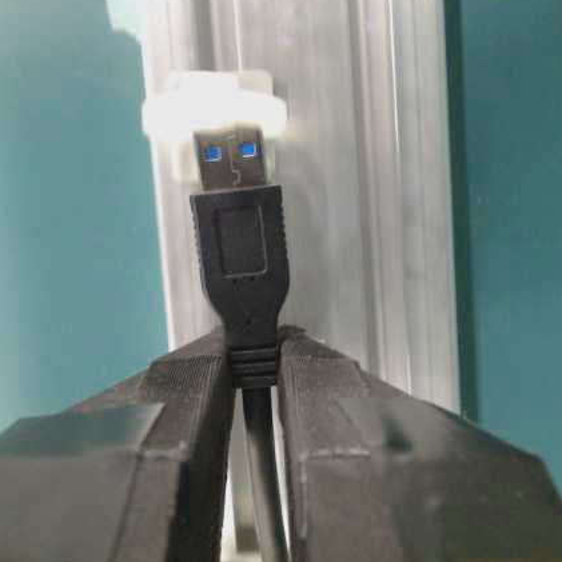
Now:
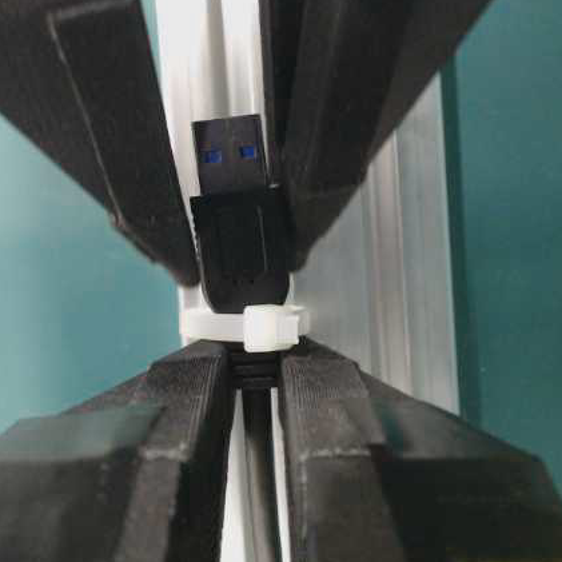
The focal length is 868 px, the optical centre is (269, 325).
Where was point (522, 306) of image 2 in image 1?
[527, 138]
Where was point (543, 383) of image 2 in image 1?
[548, 222]
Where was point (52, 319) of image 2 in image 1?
[18, 154]
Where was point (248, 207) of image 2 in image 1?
moved
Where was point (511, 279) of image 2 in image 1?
[517, 108]
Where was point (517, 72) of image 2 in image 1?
out of view
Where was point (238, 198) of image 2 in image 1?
moved
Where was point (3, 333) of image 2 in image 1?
out of view
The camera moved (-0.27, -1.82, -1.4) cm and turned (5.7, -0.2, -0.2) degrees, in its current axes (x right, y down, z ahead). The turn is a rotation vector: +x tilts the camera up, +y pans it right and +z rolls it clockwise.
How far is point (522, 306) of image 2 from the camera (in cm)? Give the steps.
In image 1: (527, 138)
Lens distortion: small
Without the rotation = (527, 138) rotated by (-5.7, 0.2, 0.2) degrees = (527, 227)
Parallax in y = 227 - 306 = -79 px
Pixels from centre = 227 - 325 = -98 px
Depth = (focal length * move down - pixels from centre * move ahead) / parallax = (868 * (-1.82) - (-98) * (-1.4)) / (-79) = (-1579.76 - 137.2) / (-79) = -1716.96 / (-79) = 21.7 cm
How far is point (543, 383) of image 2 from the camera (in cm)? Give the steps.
In image 1: (548, 222)
Lens distortion: small
Without the rotation = (548, 222) rotated by (-5.7, 0.2, 0.2) degrees = (550, 310)
Parallax in y = 310 - 383 = -73 px
Pixels from centre = 310 - 325 = -15 px
Depth = (focal length * move down - pixels from centre * move ahead) / parallax = (868 * (-1.82) - (-15) * (-1.4)) / (-73) = (-1579.76 - 21) / (-73) = -1600.76 / (-73) = 21.9 cm
